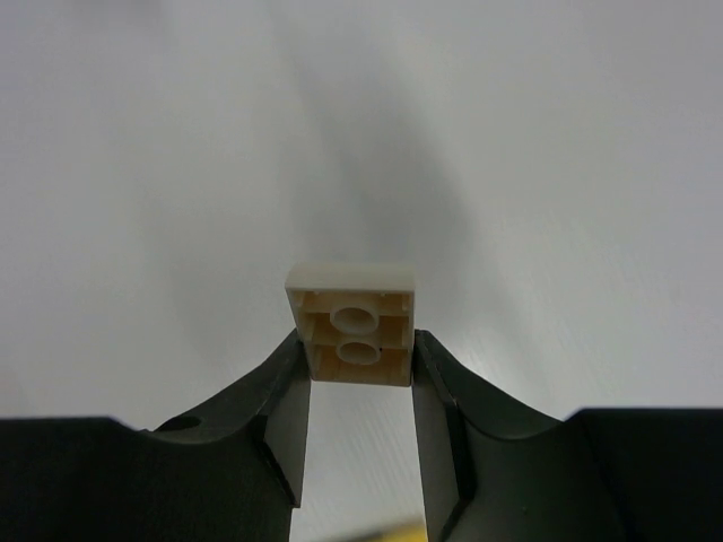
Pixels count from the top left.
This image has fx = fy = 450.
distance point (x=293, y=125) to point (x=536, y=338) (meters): 0.21
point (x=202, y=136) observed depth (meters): 0.30
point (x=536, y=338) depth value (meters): 0.29
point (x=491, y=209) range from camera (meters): 0.29
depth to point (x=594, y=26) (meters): 0.28
